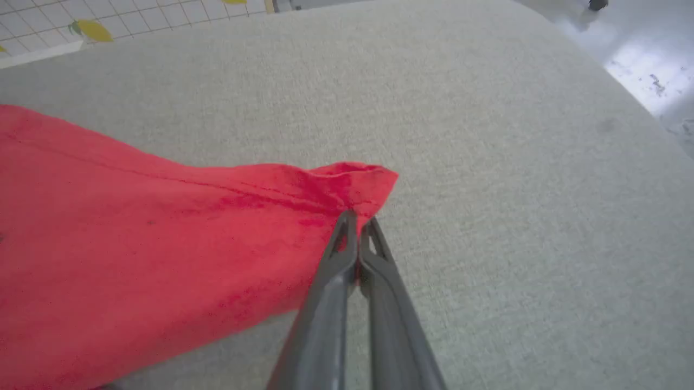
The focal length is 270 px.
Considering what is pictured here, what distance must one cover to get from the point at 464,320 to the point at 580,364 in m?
0.059

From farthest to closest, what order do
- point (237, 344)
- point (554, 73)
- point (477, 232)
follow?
point (554, 73) → point (477, 232) → point (237, 344)

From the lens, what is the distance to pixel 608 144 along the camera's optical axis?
0.619 feet

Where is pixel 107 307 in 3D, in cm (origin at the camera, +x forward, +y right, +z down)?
(12.2, -11.3, 5.4)

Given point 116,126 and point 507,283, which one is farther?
point 116,126

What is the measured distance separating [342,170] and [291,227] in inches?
1.69

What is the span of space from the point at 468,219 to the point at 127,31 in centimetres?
90.0

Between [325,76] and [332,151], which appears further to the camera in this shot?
[325,76]

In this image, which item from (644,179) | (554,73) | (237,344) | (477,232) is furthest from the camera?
(554,73)

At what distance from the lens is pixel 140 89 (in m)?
0.201

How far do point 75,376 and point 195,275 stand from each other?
0.066 m

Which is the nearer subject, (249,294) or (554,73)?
(249,294)

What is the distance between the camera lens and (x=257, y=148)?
169mm

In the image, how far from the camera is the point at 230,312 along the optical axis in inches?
4.99

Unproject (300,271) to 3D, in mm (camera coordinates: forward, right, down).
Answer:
(131, -22, 38)

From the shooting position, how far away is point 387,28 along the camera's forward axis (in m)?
0.248

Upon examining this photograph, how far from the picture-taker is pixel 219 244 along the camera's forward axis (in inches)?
5.51

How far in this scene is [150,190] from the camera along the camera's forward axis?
148mm

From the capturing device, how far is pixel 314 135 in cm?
17.6

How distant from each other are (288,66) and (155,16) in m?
0.685

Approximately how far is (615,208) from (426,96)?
0.142 metres

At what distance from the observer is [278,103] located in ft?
0.626

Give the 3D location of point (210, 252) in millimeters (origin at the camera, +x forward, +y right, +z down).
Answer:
(138, -70, 30)
